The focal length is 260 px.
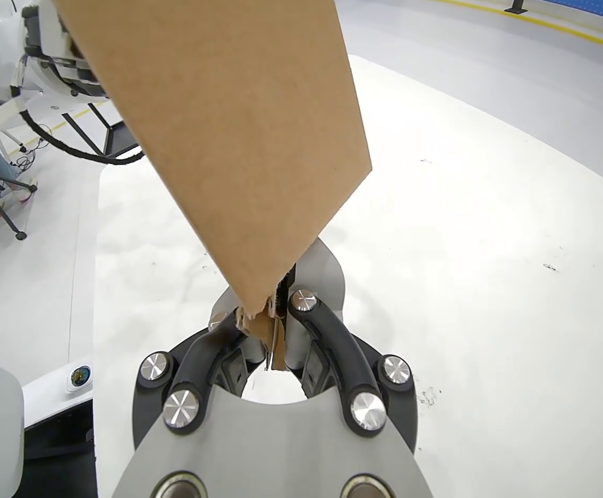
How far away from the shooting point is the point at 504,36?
1.75m

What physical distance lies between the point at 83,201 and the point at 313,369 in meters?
1.99

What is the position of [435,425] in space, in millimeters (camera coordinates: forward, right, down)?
(189, 97, 129)

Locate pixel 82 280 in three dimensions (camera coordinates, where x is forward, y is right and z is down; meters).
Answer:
(1.129, -1.031, 0.154)

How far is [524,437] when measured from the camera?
0.574 ft

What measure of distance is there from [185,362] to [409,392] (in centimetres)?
6.2

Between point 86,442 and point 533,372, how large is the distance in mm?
835

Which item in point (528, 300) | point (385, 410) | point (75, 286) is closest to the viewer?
point (385, 410)

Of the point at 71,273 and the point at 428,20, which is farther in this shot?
the point at 428,20

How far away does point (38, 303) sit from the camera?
110.5 centimetres

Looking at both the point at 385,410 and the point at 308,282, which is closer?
the point at 385,410

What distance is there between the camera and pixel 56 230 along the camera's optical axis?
54.41 inches

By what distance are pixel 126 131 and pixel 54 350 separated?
40.38 inches

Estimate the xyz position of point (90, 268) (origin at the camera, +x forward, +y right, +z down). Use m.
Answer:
(1.167, -1.028, 0.100)

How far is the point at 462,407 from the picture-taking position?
0.19 meters

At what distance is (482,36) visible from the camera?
1.79 m

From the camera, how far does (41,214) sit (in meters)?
1.50

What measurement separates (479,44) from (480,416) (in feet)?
8.23

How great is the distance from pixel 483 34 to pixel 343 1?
6.375 feet

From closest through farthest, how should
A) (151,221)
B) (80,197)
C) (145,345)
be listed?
1. (145,345)
2. (151,221)
3. (80,197)

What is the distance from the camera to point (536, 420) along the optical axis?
0.585 ft

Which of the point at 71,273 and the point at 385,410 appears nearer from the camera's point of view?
the point at 385,410

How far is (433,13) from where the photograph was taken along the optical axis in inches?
86.38
